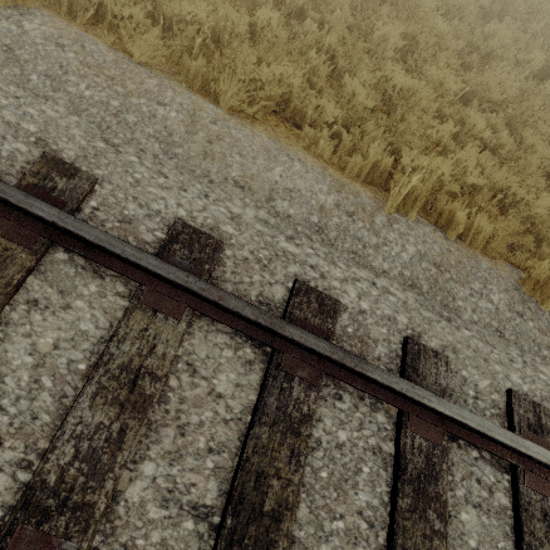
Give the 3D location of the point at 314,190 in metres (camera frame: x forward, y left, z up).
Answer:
(3.74, -0.36, 0.81)

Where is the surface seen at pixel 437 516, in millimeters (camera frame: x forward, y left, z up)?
(2806, -998, -1480)

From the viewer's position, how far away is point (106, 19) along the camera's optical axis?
155 inches

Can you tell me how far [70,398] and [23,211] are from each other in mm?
1094

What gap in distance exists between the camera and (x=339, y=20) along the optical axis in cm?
577

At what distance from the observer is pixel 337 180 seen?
4009mm

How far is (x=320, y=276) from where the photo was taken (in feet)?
10.5

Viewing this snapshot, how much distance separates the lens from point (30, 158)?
8.32 ft

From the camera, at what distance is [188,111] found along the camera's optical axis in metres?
3.48

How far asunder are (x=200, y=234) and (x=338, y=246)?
1341 mm

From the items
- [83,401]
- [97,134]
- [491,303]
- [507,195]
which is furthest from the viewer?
[507,195]

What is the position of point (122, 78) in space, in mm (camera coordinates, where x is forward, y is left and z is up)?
(3298, 1362, 1755)

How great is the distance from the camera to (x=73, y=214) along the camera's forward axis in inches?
99.0

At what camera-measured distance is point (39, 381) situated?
215 centimetres

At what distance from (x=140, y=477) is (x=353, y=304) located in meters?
1.87

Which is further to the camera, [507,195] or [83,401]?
[507,195]

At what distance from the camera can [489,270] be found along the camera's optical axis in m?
4.37

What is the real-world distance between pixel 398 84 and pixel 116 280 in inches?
187

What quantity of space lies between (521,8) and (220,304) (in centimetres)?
1020

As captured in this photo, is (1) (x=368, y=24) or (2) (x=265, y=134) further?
(1) (x=368, y=24)

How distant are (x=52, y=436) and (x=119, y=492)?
45 centimetres

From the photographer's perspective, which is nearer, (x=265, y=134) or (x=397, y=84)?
(x=265, y=134)

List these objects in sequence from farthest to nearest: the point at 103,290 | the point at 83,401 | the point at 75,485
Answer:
the point at 103,290 > the point at 83,401 > the point at 75,485
